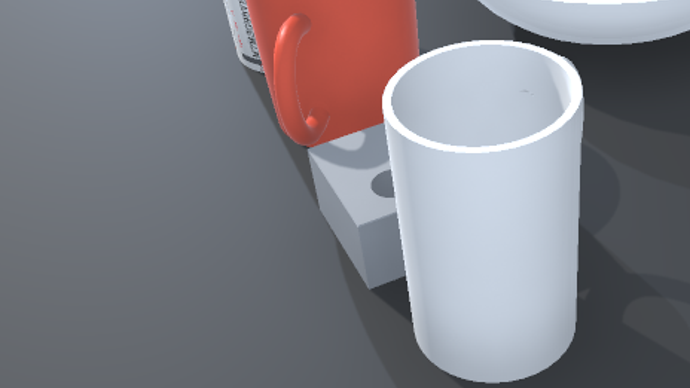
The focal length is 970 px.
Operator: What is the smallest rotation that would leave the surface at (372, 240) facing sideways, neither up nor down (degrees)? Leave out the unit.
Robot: 0
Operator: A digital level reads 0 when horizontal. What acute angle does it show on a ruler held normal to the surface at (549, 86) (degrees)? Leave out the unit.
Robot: 0
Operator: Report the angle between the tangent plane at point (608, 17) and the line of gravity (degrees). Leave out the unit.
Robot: 23
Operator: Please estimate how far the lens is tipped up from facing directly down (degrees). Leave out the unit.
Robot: 52
